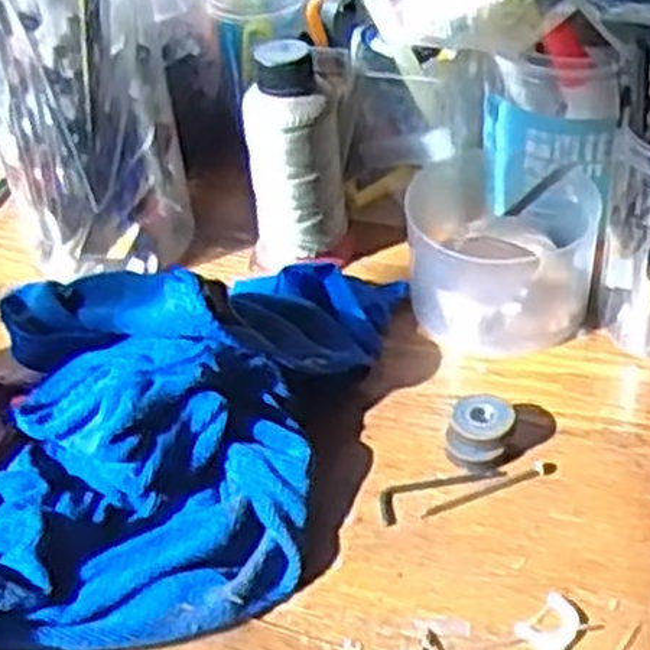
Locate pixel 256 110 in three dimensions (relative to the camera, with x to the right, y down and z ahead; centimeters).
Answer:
(-3.5, -11.1, 56.3)

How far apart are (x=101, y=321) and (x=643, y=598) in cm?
26.1

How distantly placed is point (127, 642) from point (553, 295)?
0.27m

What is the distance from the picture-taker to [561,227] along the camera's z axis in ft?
1.98

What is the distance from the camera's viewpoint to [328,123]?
571 mm

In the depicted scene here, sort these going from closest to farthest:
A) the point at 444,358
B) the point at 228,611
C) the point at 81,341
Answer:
1. the point at 228,611
2. the point at 81,341
3. the point at 444,358

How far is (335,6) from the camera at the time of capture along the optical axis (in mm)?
589

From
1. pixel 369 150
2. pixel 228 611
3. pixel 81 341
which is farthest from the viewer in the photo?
pixel 369 150

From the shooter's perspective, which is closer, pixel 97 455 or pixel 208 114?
pixel 97 455

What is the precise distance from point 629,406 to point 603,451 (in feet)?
0.11

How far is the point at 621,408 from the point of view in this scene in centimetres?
51.8

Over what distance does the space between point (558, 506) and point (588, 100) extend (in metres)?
0.21

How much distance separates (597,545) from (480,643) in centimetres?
7.0

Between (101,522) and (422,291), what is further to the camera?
(422,291)

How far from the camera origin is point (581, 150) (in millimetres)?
567

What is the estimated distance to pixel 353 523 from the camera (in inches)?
18.66

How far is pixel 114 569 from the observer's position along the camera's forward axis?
1.391ft

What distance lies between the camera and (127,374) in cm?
46.1

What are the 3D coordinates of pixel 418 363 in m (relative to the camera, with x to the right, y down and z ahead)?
(0.048, 0.020, 0.559)

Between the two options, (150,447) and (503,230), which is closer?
(150,447)

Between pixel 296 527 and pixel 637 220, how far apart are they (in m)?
0.21

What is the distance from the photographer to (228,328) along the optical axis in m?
0.47

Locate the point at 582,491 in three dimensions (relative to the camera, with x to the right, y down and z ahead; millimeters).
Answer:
(113, 73, 479)
